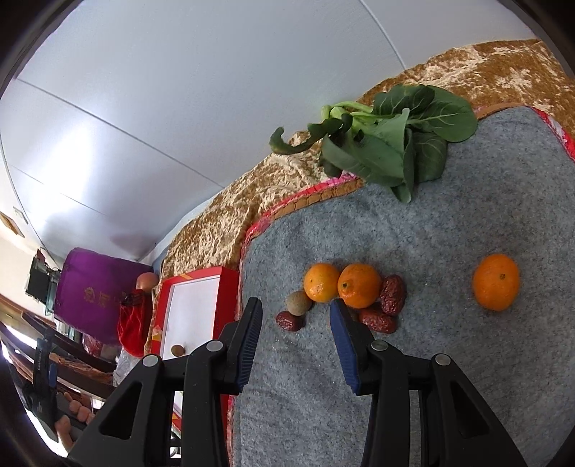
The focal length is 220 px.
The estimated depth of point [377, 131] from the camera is 155 mm.
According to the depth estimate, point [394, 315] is 146 mm from the camera.
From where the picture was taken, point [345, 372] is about 75 mm away.
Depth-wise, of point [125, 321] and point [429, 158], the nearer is point [429, 158].
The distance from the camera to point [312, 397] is 162 mm.
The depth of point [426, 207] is 144 mm.
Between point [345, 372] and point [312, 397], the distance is 120 mm.
